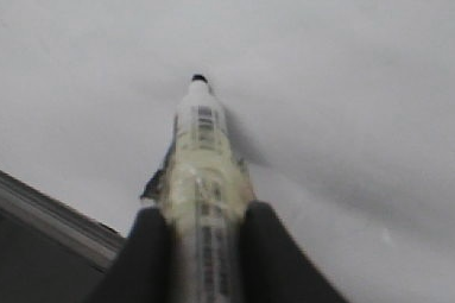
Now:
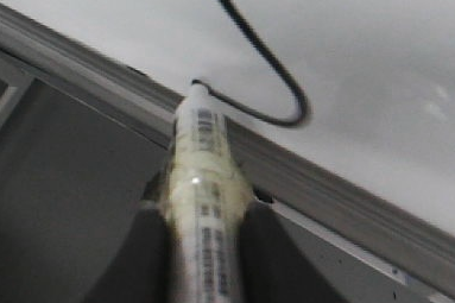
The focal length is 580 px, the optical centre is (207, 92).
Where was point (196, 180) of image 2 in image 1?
moved
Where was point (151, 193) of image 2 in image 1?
on the gripper
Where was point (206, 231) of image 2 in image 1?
moved
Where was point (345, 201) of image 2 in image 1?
out of view
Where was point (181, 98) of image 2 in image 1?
hidden
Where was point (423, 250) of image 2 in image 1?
out of view
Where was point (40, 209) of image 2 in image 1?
out of view
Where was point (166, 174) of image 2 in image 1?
on the gripper
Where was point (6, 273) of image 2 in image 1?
out of view
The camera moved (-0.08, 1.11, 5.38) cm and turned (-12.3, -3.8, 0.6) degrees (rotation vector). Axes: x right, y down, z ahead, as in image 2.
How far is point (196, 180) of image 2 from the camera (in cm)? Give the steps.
Same point in image 1: it moved, so can't triangulate
Depth ~ 12.1 cm
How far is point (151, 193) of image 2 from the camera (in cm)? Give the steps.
Same point in image 1: it moves with the camera, so can't triangulate
Depth ~ 13.2 cm
